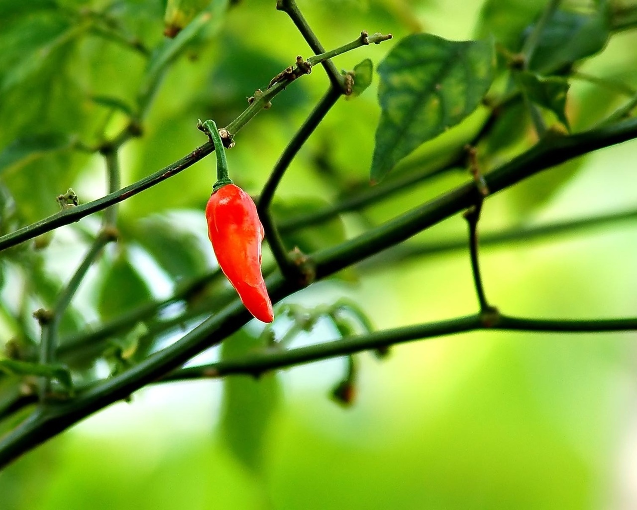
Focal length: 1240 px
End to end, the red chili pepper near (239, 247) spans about 3cm.
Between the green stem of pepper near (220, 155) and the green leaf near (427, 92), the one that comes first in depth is the green stem of pepper.
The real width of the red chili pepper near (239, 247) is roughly 1cm.
